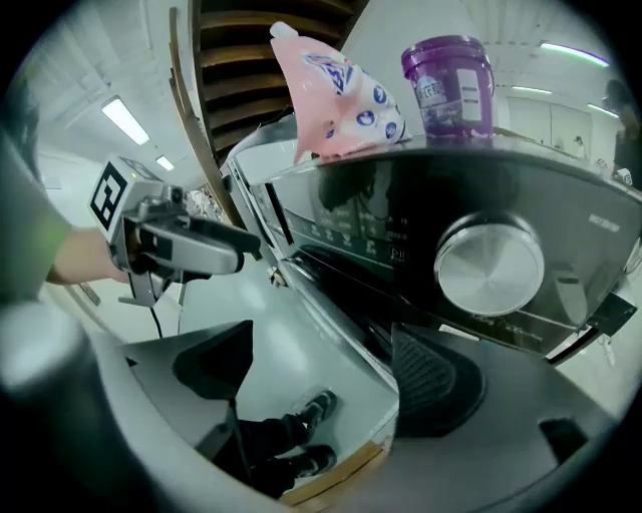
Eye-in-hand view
Say whether point (x=257, y=333) is located less than 700 mm from the camera that shot this. Yes or no?
no
What's the distance from my viewpoint to point (x=293, y=277), in mm?
268 mm
Give the depth of point (x=320, y=170) relative to the camera. In mm, please.
129 mm
camera to point (x=296, y=192) distance pls
In mm, please.
183 mm
Does point (x=268, y=330) appear deeper in the image than point (x=250, y=276)? Yes or no?
no
